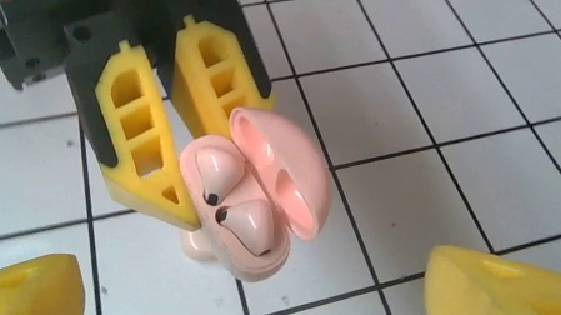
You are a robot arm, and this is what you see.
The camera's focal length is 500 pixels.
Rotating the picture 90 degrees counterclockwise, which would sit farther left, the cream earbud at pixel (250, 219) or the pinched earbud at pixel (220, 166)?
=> The pinched earbud.
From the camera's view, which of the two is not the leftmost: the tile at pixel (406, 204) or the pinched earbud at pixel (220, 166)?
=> The tile.
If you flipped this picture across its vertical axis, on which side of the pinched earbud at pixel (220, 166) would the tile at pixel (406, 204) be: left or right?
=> Left.
